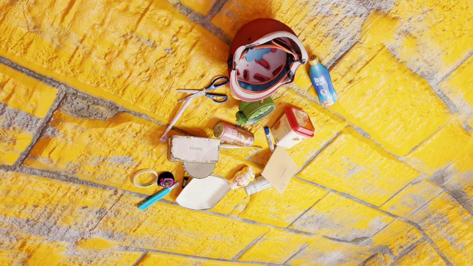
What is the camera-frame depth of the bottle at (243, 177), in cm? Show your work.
Edge pixels: (230, 186), (252, 170)
Physical size across the view ~ 10.9 cm
Size in the image = sqrt((252 - 230)**2 + (186 - 170)**2) = 27 px
Focal length ~ 340 px
Depth = focal length * physical size / size in the image = 340 * 10.9 / 27 = 137.3 cm
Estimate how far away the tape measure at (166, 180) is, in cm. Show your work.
Edge pixels: (157, 181), (174, 181)
Physical size across the view ~ 6.2 cm
Size in the image = 174 - 157 = 17 px
Depth = focal length * physical size / size in the image = 340 * 6.2 / 17 = 124.0 cm
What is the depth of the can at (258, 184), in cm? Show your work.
Edge pixels: (244, 189), (267, 180)
Physical size across the view ~ 10.2 cm
Size in the image = sqrt((267 - 244)**2 + (189 - 180)**2) = 25 px
Depth = focal length * physical size / size in the image = 340 * 10.2 / 25 = 138.7 cm
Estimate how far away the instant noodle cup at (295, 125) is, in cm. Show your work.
Edge pixels: (272, 135), (309, 117)
Physical size across the view ~ 15.0 cm
Size in the image = sqrt((309 - 272)**2 + (135 - 117)**2) = 41 px
Depth = focal length * physical size / size in the image = 340 * 15.0 / 41 = 124.4 cm
